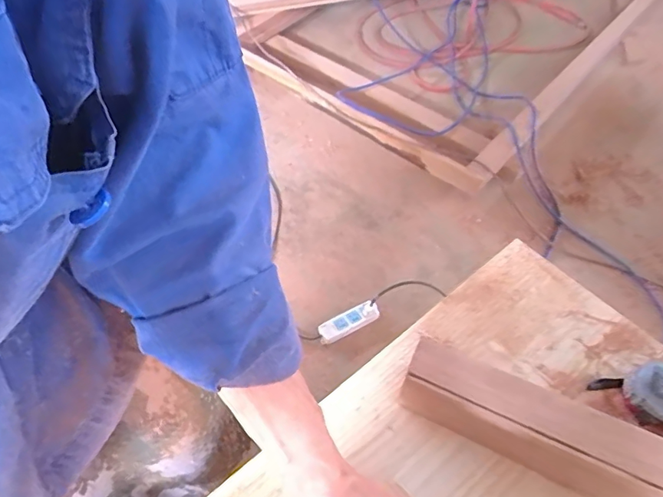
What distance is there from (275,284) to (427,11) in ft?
6.375

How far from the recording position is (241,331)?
0.288 meters

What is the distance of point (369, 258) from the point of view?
4.853 ft

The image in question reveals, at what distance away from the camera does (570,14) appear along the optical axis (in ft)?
6.326

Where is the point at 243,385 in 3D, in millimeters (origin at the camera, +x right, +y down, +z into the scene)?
(-55, 86, 299)

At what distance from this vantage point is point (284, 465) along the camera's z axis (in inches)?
12.51

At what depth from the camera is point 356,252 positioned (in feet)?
4.881

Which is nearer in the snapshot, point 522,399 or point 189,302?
point 189,302

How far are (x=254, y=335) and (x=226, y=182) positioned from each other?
9.4cm

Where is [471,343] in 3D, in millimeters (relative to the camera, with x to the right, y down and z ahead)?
(161, 110, 571)

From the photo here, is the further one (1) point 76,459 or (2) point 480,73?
(2) point 480,73

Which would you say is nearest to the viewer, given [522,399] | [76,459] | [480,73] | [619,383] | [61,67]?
[61,67]

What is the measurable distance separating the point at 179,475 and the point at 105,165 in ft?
1.371

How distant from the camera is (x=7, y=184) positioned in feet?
0.438

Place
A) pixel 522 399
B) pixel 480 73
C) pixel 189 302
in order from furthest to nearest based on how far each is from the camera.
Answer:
pixel 480 73 → pixel 522 399 → pixel 189 302

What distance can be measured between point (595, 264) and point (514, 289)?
1.089 m

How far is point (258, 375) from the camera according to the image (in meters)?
0.297

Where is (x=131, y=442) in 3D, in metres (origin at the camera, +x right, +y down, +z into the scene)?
(-0.171, 0.165, 0.402)

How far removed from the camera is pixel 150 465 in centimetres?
44.9

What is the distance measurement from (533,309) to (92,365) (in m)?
0.492

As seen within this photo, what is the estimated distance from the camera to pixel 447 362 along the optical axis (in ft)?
1.549

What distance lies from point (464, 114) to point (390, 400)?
1.439 metres

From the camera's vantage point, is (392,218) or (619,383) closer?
(619,383)
